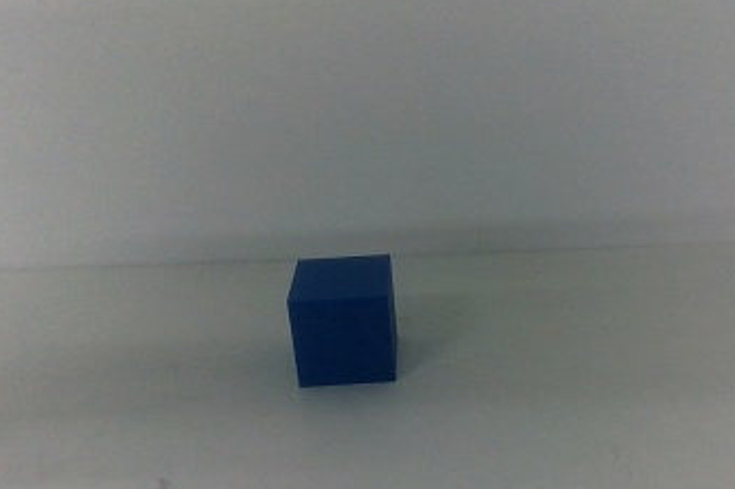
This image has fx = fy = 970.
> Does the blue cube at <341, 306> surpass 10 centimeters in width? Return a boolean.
false
